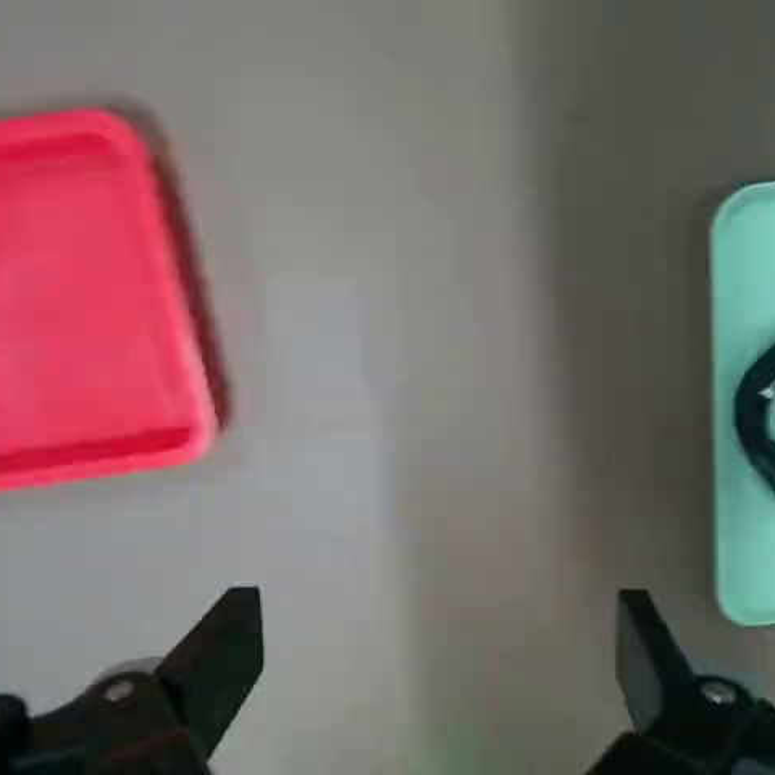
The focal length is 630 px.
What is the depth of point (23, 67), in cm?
44.1
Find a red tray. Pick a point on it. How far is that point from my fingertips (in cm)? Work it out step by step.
Where the fingertips would meet: pixel (442, 599), depth ≈ 15.6 cm
Red tray: pixel (79, 370), depth ≈ 49.8 cm
Ahead = object depth − fingertip depth = 49.8 − 15.6 = 34.2 cm
Right of the fingertips ≈ -30.9 cm
Down from the fingertips ≈ -7.1 cm
Total distance = √(ahead² + right² + down²) = √(34.2² + (-30.9)² + (-7.1)²) = 46.6 cm
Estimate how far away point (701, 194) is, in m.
0.470
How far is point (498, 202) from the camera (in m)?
0.470
